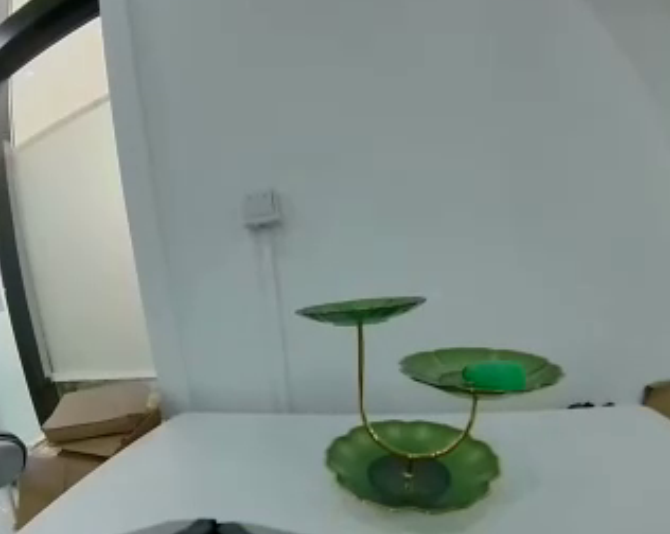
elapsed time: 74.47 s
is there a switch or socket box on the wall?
Yes, there is.
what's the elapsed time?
The elapsed time is 74.47 s.
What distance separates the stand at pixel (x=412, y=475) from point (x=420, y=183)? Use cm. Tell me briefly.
Approximately 61.9 centimetres.
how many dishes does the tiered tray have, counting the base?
Three dishes.
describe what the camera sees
A green leaf-shaped tiered tray with gold stems sits on a white table against a pale wall, with a green object on one dish and cardboard boxes off to the left.
